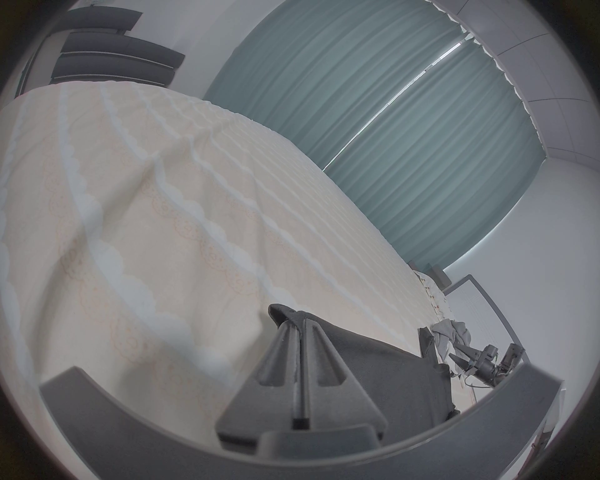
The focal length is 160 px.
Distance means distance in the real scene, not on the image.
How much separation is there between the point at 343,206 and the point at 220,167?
0.576 m

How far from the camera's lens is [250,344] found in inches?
3.59

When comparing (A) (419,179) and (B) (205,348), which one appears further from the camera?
(A) (419,179)

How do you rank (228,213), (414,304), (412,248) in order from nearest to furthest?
(228,213), (414,304), (412,248)

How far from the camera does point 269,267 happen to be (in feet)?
0.486

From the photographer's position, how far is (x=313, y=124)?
48.86 inches

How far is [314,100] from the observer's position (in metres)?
1.148

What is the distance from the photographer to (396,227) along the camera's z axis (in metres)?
1.431

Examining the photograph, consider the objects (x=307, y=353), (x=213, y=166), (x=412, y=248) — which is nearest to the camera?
(x=307, y=353)

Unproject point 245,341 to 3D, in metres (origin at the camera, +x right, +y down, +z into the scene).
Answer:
(-0.034, 0.065, 0.090)

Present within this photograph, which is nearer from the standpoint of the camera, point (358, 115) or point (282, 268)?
point (282, 268)

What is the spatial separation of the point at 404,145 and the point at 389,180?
0.342 m

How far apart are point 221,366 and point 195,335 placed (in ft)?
0.075

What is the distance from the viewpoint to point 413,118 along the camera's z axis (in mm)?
988

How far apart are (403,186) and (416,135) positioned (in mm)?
478

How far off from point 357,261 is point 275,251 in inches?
8.80

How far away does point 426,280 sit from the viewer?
1131mm

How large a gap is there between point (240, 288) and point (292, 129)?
1.580m

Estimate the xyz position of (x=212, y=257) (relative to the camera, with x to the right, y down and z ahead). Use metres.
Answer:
(-0.065, 0.013, 0.113)

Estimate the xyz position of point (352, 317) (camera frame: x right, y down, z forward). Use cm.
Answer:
(6.8, 9.9, 18.8)

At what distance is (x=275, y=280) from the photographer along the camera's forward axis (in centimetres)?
14.4

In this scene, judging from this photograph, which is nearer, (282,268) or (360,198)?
(282,268)

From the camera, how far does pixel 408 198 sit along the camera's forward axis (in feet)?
4.231
